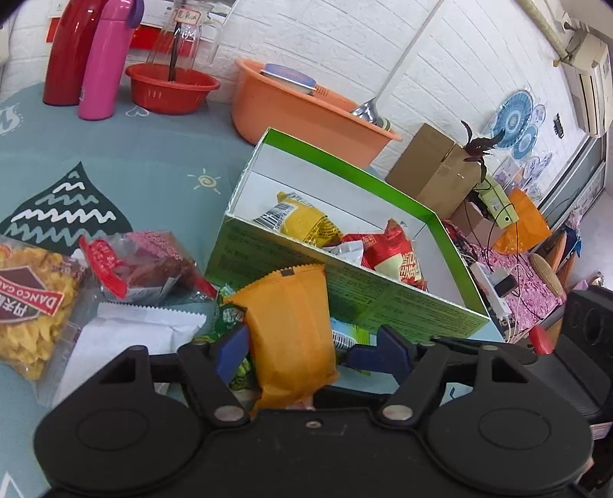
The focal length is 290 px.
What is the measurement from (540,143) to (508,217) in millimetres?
695

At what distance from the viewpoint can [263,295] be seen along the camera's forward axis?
0.532 feet

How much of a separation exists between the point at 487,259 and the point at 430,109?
0.586m

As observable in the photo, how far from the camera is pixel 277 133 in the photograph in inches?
13.10

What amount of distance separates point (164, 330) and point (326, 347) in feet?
0.316

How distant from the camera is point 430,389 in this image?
0.069 m

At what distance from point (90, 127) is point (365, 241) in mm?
402

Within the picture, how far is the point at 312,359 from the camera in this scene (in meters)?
0.165

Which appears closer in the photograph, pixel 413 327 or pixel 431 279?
pixel 413 327

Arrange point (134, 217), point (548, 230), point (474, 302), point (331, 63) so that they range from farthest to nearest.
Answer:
point (548, 230) > point (331, 63) > point (474, 302) > point (134, 217)

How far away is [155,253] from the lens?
15.8cm

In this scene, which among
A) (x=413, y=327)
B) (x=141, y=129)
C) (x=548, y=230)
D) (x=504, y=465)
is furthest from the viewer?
(x=548, y=230)

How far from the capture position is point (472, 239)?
94.6 cm

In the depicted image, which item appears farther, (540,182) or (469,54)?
(540,182)

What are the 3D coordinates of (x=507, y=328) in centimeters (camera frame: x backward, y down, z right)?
(-64.4, 18.2, 53.7)

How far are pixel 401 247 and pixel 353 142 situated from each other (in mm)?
282

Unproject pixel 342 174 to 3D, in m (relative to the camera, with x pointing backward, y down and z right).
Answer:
(-0.373, -0.119, 0.038)

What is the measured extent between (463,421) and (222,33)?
66.8 cm

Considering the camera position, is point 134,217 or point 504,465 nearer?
point 504,465

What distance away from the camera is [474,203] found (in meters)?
0.929

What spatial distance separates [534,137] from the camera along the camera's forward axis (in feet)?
3.364

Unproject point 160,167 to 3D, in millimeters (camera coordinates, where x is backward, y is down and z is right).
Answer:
(-287, -112, -181)

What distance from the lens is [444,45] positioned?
0.580m
